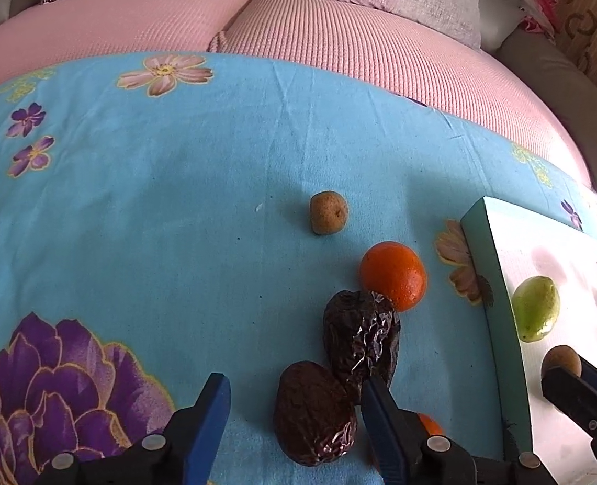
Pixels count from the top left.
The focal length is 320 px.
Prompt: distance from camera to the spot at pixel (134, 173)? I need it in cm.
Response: Relative to the camera, the spot at pixel (134, 173) sits at a depth of 18.9 centimetres.

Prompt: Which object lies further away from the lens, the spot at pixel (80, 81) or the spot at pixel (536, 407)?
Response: Seen from the camera, of the spot at pixel (80, 81) and the spot at pixel (536, 407) the further one is the spot at pixel (80, 81).

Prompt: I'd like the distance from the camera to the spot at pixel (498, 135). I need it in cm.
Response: The distance from the camera to the spot at pixel (498, 135) is 35.0 centimetres.

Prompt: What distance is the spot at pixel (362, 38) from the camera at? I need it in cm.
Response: The camera sees the spot at pixel (362, 38) at a depth of 40.4 centimetres.

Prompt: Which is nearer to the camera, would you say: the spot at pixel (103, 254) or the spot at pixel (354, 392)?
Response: In the depth comparison of the spot at pixel (103, 254) and the spot at pixel (354, 392), the closer one is the spot at pixel (354, 392).

